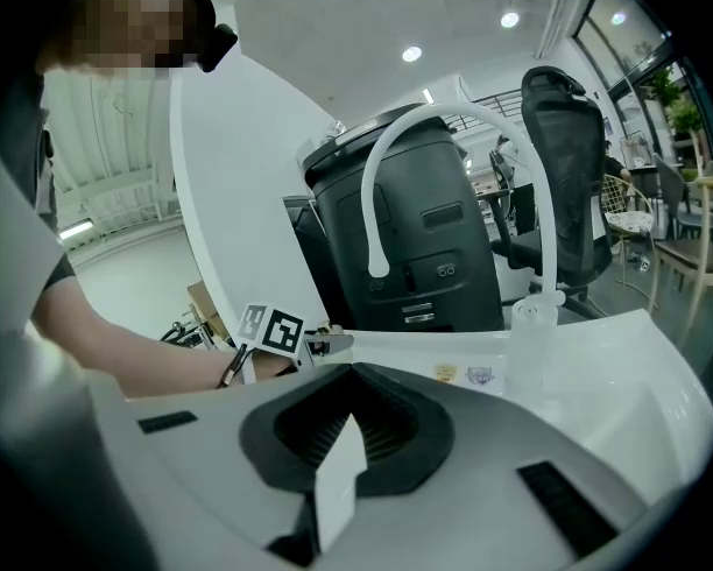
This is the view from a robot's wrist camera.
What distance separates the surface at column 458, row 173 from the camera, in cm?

It's 42.0cm away.

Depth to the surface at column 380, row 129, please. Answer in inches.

I'd estimate 15.0in.

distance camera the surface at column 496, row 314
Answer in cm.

It's roughly 53.3cm from the lens.

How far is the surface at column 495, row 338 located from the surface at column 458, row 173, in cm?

My estimate is 45.7cm.

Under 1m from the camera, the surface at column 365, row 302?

yes

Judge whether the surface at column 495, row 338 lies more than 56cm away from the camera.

no

